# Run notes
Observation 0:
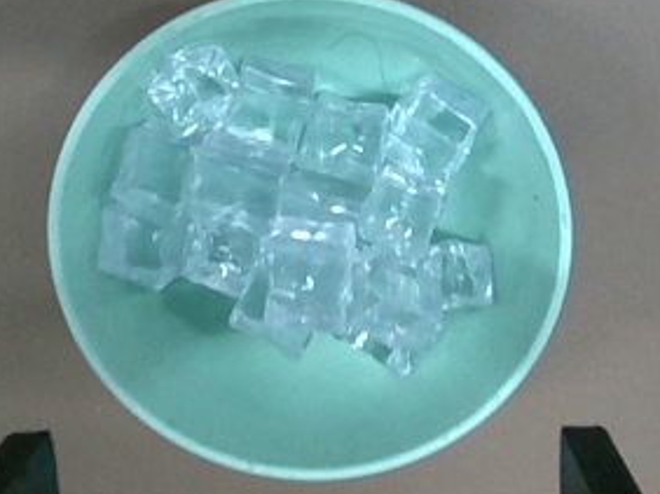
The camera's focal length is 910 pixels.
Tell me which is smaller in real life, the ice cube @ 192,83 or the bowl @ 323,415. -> the ice cube
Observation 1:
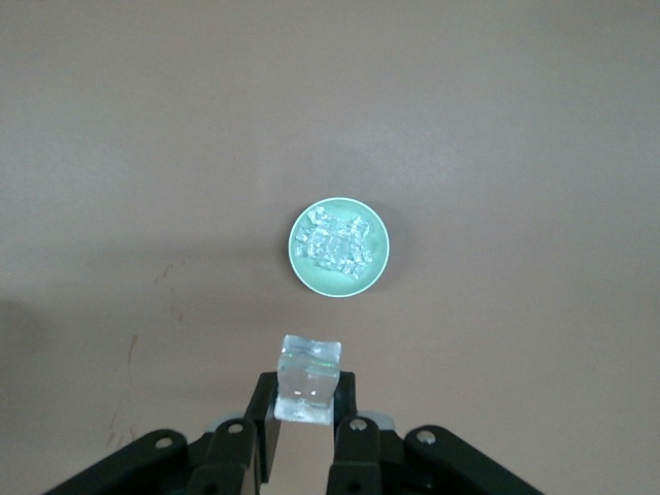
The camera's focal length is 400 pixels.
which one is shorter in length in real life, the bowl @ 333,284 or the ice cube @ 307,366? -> the ice cube
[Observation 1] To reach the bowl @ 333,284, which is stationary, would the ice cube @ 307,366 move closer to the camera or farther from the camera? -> farther
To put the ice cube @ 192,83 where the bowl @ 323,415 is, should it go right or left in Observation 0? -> right
